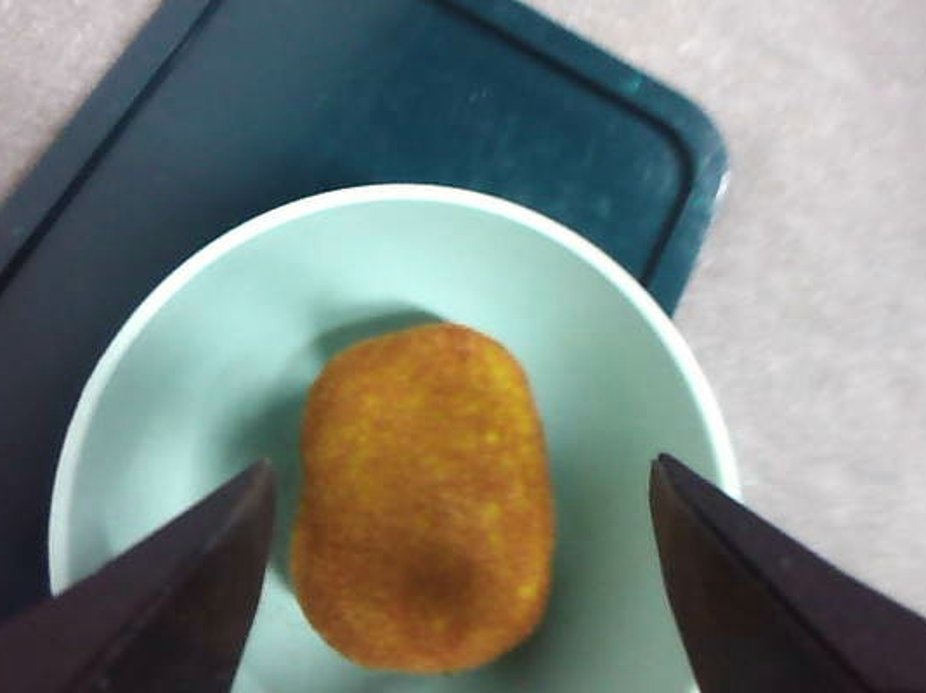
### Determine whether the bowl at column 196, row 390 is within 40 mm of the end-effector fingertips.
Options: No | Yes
No

